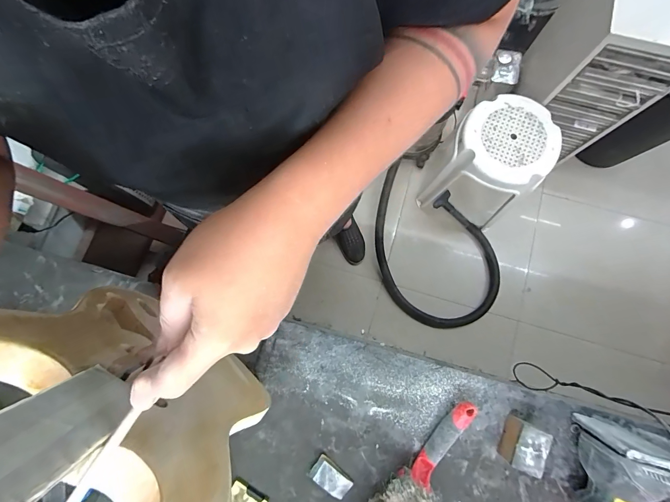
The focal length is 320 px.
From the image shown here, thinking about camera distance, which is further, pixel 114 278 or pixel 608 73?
pixel 608 73

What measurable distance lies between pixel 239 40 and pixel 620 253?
67.85 inches

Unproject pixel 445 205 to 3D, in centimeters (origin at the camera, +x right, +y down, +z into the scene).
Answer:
(50.4, -20.9, 143.3)

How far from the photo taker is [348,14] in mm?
179

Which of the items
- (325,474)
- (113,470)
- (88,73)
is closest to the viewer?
(88,73)

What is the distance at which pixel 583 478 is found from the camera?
22.23 inches

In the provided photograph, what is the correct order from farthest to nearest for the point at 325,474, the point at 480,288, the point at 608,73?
the point at 480,288 → the point at 608,73 → the point at 325,474

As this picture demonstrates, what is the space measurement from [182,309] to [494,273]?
140.5cm

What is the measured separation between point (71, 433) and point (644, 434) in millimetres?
858

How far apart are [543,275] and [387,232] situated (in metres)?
0.709

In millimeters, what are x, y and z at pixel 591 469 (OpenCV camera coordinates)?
(426, 363, 523)

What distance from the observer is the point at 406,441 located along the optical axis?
582mm

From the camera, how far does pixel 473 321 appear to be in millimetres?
1373

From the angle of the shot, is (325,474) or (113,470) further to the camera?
(325,474)

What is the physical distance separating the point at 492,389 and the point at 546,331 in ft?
3.088

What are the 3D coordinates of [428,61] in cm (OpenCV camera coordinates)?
(7.2, -14.6, 24.3)

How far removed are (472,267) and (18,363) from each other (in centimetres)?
140.6

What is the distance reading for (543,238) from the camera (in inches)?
55.71

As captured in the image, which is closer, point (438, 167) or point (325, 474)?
point (325, 474)

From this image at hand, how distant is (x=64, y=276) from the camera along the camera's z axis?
2.088 feet

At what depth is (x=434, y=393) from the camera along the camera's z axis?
0.598 metres

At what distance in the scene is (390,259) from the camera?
1.357m

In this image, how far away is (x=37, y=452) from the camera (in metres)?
0.183
